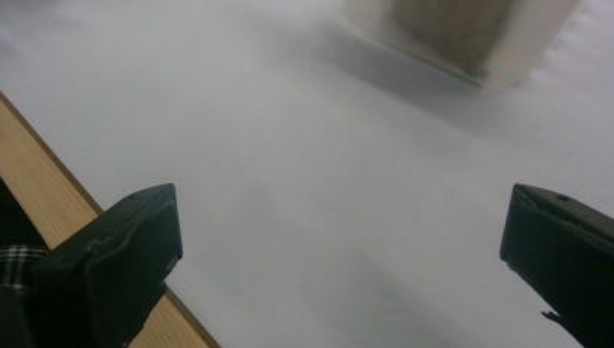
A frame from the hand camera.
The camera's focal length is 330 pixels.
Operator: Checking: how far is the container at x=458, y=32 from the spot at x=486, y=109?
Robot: 5 cm.
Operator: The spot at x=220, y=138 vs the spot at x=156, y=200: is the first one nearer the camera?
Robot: No.
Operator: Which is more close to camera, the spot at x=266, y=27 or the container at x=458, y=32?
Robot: The container at x=458, y=32.
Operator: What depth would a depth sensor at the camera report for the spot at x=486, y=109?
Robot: 19 cm.
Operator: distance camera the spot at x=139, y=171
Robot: 19 cm.
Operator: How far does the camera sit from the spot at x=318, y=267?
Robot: 15 cm.
